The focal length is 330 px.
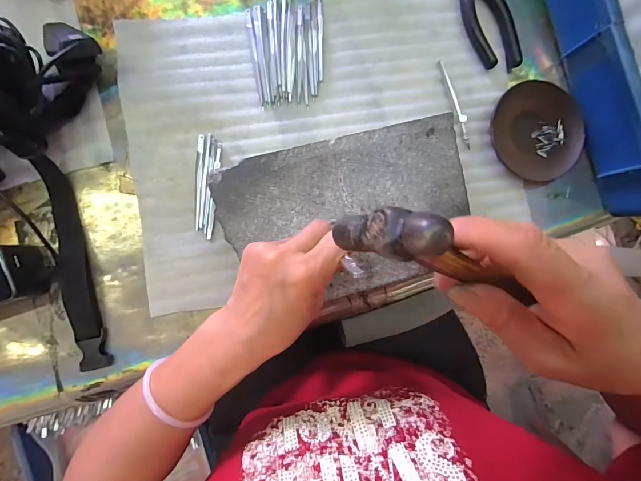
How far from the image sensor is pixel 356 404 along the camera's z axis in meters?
0.271

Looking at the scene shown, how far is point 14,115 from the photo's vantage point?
293mm

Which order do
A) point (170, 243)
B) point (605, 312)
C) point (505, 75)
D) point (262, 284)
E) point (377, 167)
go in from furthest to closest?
point (505, 75) > point (170, 243) > point (377, 167) > point (262, 284) > point (605, 312)

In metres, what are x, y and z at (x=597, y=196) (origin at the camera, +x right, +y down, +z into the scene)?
(0.339, -0.054, 0.404)

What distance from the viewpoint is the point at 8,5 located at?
1.131 feet

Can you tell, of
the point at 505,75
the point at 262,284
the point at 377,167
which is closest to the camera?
the point at 262,284

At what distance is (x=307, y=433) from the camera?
253mm

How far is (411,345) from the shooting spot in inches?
20.43

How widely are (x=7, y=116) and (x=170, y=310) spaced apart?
0.230 m

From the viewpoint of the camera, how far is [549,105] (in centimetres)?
39.8

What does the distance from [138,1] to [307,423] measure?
18.10 inches

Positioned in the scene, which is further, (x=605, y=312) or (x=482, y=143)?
(x=482, y=143)

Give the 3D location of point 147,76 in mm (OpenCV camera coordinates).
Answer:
(-184, -175, 353)

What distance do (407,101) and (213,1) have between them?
0.245 metres

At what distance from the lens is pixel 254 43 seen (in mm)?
365

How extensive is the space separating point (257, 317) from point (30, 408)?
12.27 inches

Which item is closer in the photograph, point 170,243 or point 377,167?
point 377,167

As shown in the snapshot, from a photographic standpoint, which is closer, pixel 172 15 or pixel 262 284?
pixel 262 284

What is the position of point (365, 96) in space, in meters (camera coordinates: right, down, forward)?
(0.052, -0.167, 0.383)

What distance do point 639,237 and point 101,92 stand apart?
4.722 ft

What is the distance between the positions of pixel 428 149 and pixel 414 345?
31.8cm

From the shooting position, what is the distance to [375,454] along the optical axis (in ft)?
0.777

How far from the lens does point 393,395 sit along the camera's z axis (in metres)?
0.273
